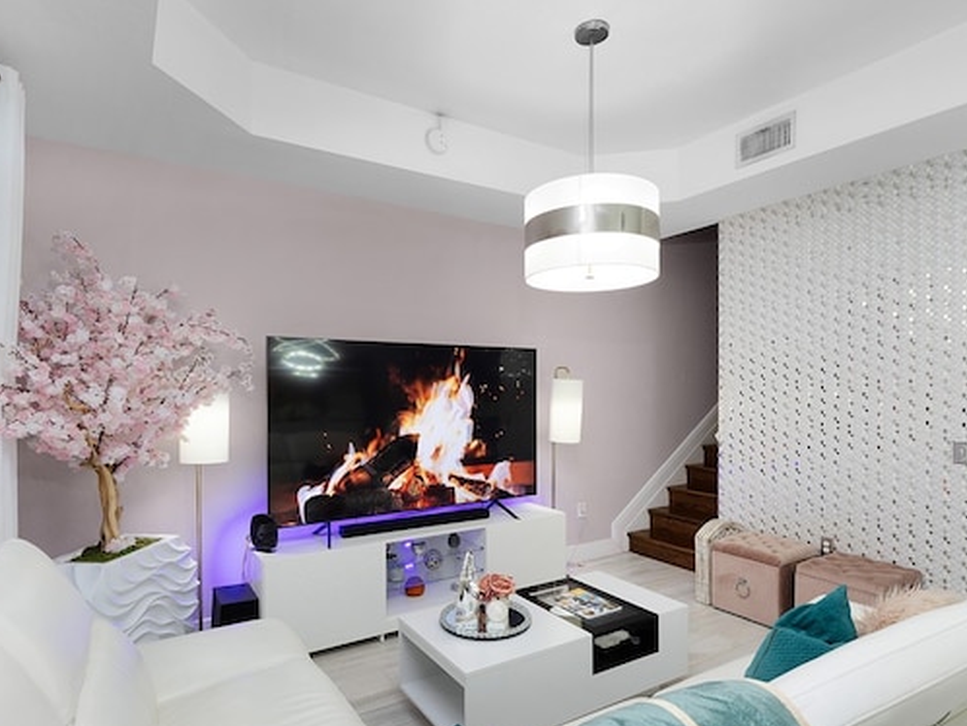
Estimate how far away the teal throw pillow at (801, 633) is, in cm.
132.8
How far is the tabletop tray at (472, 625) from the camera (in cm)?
217.4
